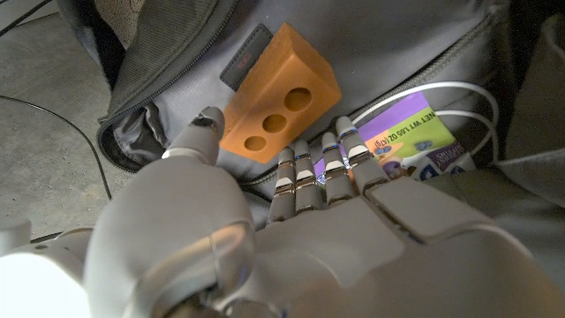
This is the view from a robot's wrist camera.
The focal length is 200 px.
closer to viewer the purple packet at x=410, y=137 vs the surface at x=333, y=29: The surface at x=333, y=29
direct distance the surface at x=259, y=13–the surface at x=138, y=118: 128 millimeters
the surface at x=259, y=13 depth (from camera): 140 millimeters
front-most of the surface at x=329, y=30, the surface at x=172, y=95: The surface at x=329, y=30
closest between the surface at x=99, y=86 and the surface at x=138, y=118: The surface at x=138, y=118
